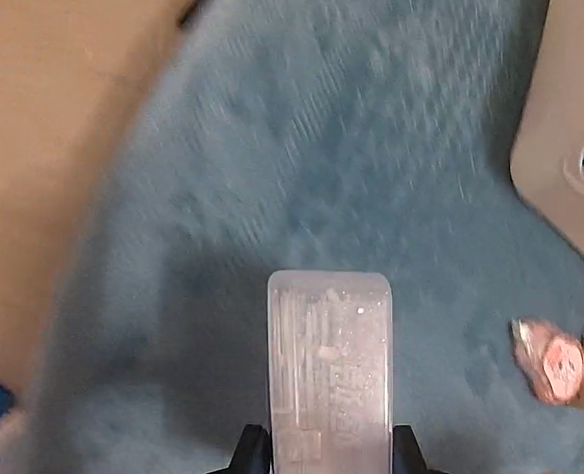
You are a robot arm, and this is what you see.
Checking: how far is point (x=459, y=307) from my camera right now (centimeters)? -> About 22.9 cm from the camera.
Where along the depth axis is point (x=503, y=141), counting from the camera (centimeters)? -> 24.8 cm or so.
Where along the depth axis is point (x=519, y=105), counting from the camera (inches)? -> Approximately 10.0 in.
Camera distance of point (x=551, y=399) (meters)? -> Estimated at 0.235 m.
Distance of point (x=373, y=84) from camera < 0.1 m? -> No
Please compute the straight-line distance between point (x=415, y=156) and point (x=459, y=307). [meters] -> approx 0.090 m
